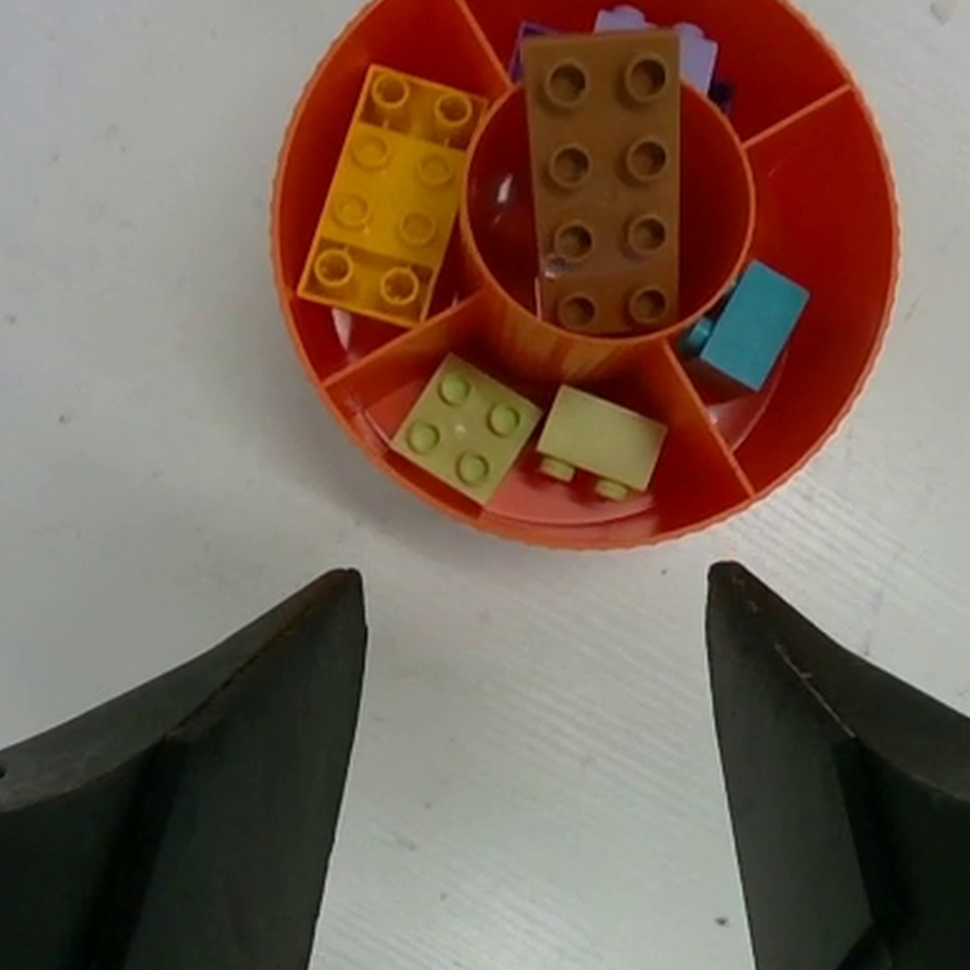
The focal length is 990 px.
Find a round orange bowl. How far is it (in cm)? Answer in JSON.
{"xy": [783, 176], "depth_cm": 27.6}
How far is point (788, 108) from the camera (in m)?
0.26
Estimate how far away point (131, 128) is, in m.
0.31
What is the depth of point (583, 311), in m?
0.22
